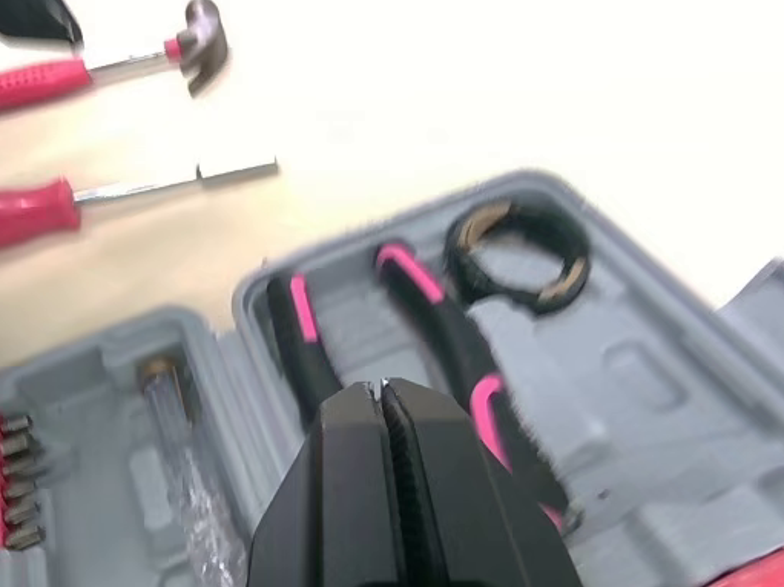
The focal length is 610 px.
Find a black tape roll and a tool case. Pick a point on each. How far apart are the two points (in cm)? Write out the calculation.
Black tape roll: at (550, 230), depth ≈ 20.2 cm
Tool case: at (662, 402), depth ≈ 15.9 cm
Difference in the image plane ≈ 5.5 cm
Depth difference = 20.2 − 15.9 = 4.3 cm
Straight-line distance = √(difference in the image plane² + depth difference²) = √(5.5² + 4.3²) = 7.0 cm
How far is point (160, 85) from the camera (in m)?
0.330
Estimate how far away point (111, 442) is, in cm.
18.1
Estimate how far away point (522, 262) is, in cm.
19.8
